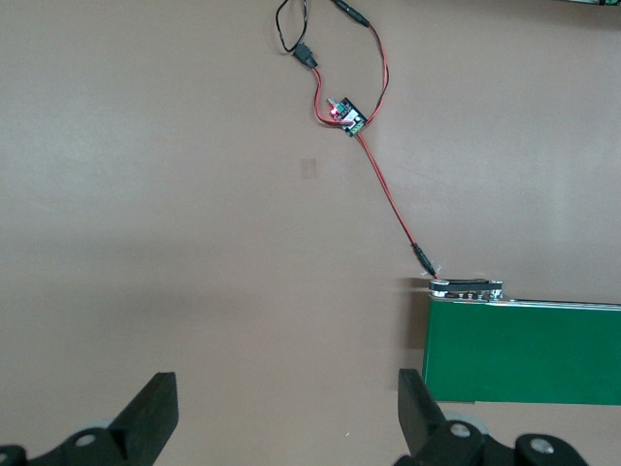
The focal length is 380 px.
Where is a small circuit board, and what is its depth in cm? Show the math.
Position in the image: (343, 111)
Edges: (330, 98), (360, 129)
Span in the image = sqrt((360 - 330)^2 + (129 - 98)^2) = 43 px
Physical span: about 6.4 cm
Depth = focal length * physical span / span in the image = 380 * 6.4 / 43 = 56.6 cm
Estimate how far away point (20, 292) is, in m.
0.564
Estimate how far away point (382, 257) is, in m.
0.591
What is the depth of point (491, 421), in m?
0.634
